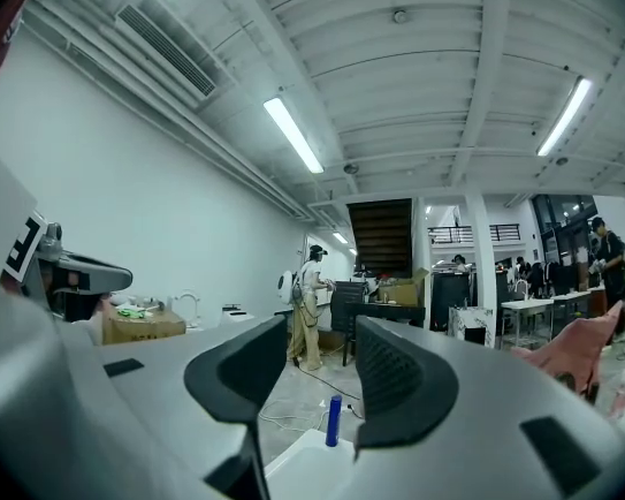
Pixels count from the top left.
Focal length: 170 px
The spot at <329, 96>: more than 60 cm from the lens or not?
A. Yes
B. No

A.

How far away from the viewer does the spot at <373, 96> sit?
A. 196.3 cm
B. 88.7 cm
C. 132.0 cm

C.

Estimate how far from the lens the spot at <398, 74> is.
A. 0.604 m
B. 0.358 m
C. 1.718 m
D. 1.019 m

D.

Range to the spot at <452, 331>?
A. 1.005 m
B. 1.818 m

B.

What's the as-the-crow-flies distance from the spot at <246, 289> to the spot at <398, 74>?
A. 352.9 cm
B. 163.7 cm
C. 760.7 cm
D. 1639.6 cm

A.

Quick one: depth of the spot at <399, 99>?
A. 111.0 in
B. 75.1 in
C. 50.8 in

C.

